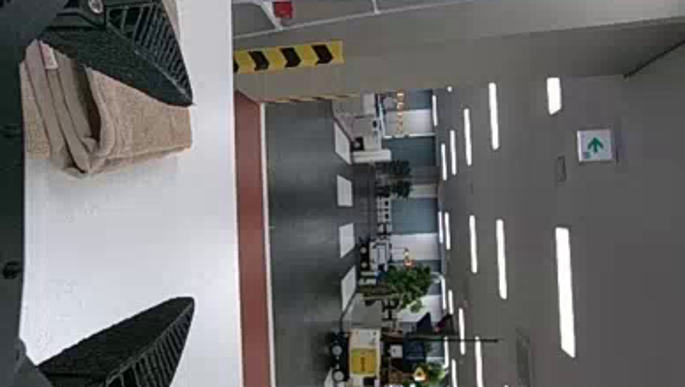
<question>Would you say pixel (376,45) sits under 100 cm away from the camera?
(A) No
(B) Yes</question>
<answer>(A)</answer>
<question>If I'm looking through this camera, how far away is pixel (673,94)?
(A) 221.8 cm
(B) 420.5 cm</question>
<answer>(A)</answer>
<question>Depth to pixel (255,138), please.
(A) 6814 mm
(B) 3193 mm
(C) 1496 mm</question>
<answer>(B)</answer>
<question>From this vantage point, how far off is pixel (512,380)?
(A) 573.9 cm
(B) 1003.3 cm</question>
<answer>(A)</answer>
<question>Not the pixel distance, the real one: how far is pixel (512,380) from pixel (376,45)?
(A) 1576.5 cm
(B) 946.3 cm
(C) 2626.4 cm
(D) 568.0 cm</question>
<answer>(D)</answer>
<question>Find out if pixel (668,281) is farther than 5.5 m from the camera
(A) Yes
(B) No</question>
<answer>(B)</answer>
